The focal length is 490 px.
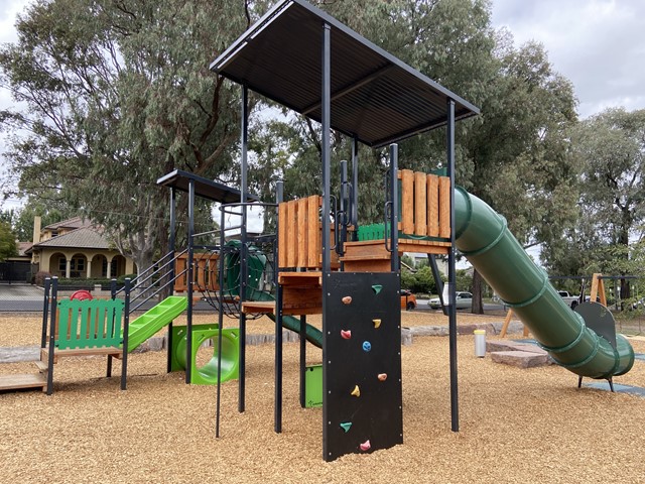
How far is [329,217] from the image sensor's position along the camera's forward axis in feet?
14.2

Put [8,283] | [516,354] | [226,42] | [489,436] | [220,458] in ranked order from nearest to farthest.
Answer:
[220,458], [489,436], [516,354], [226,42], [8,283]

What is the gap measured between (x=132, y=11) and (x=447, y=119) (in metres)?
14.6

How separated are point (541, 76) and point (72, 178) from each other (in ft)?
61.8

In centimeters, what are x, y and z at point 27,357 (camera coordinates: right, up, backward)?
(-537, -210, -889)

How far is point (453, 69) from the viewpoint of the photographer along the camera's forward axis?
55.5 ft

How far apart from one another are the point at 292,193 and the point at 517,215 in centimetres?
810

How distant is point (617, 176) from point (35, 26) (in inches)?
1149

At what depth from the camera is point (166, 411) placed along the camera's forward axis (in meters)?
5.71

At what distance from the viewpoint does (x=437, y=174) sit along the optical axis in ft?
17.9

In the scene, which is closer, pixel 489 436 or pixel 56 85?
pixel 489 436

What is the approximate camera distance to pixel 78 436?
4.76 m

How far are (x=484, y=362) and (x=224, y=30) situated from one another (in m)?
11.3

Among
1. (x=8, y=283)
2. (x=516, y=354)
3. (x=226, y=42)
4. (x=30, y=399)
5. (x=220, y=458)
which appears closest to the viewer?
(x=220, y=458)

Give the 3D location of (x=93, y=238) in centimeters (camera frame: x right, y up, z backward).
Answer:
(-2036, 31, -4331)

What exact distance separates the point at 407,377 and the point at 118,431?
15.0ft

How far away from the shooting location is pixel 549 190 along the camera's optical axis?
2005 cm

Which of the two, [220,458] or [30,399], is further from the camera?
[30,399]

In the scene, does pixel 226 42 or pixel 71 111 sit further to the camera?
pixel 71 111

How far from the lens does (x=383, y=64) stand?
5.17 metres

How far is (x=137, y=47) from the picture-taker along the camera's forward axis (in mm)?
15109

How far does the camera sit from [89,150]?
18516 millimetres

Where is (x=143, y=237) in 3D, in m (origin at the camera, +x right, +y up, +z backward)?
(-7.38, 0.19, -20.12)
